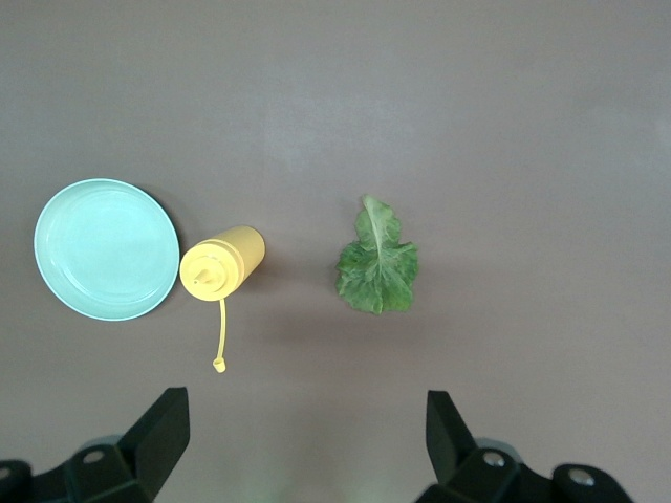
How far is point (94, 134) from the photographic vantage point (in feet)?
1.808

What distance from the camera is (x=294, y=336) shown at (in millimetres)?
603

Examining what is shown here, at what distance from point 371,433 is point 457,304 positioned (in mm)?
242

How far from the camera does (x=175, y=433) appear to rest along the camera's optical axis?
0.139 metres

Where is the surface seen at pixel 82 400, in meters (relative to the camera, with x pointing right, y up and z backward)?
(-0.392, -0.226, -0.616)

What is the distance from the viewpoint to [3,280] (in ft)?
1.915

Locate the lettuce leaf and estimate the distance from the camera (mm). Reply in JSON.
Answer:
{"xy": [376, 263], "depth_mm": 566}

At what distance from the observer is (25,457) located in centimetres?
63.0

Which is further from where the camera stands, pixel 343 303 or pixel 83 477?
pixel 343 303

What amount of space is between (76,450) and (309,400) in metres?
0.376

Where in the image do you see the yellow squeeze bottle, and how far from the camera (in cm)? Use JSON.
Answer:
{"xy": [220, 264], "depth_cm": 41.2}

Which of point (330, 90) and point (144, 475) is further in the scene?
point (330, 90)

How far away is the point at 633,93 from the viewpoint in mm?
550

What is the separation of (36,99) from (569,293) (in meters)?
0.799

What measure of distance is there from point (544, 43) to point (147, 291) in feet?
2.119

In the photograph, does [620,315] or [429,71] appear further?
[620,315]

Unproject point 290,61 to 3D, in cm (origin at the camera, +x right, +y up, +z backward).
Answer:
(-6.3, 25.6, -53.8)

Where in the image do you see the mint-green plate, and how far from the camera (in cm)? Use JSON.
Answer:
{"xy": [106, 248], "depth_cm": 57.0}

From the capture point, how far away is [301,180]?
56.5cm

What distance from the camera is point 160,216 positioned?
557 mm
